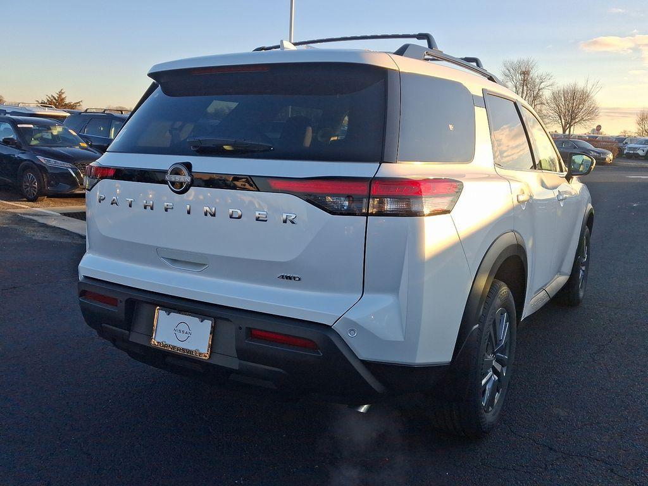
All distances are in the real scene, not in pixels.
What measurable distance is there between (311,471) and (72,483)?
40.1 inches

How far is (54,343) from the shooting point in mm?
4230

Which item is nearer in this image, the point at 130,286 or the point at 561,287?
the point at 130,286

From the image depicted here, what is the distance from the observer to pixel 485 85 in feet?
11.0

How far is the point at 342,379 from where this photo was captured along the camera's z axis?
2.44 metres

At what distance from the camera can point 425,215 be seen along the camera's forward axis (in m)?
2.40

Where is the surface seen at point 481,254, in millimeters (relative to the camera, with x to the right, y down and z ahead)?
(711, 50, 2777)

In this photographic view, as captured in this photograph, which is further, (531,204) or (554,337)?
(554,337)

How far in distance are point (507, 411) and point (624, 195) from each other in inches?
605

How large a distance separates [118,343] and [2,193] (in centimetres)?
1148

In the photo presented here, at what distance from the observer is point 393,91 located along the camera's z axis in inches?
99.9

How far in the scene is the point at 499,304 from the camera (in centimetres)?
303

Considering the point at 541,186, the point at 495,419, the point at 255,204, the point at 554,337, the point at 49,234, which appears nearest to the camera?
the point at 255,204

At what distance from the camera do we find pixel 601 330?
4.91m

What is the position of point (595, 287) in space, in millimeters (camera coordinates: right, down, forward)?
(2792, 459, 6348)

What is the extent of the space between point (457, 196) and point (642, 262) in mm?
6113

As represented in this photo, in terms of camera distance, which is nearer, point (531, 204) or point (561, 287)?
point (531, 204)

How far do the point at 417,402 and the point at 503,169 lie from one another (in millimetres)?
1302

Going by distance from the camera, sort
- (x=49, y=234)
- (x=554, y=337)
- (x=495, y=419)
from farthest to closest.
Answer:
(x=49, y=234) → (x=554, y=337) → (x=495, y=419)

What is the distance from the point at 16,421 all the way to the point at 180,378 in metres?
0.93

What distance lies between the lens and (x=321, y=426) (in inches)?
126

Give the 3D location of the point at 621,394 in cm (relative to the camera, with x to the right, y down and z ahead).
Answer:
(179, 91, 370)

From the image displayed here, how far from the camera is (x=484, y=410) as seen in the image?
9.99 feet
